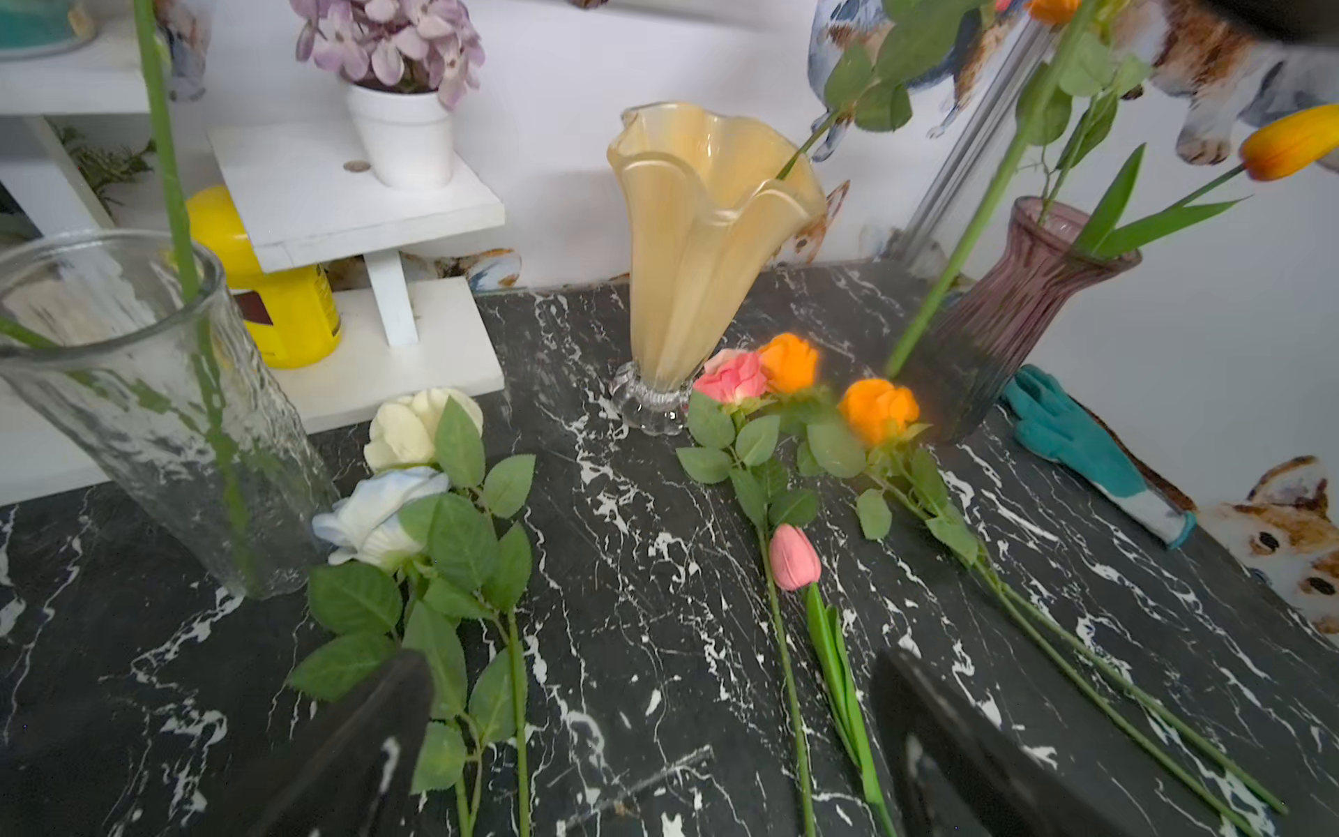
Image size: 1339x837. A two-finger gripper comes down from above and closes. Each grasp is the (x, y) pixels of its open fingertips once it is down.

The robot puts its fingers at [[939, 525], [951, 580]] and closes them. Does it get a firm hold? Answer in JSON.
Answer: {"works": true}

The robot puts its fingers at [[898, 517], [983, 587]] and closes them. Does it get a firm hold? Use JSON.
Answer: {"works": true}

